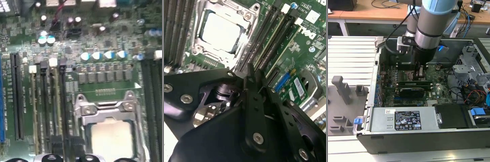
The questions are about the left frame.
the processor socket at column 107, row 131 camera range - 21.7cm
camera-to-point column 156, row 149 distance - 23.4cm
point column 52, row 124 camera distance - 21.0cm
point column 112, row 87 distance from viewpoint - 22.6cm
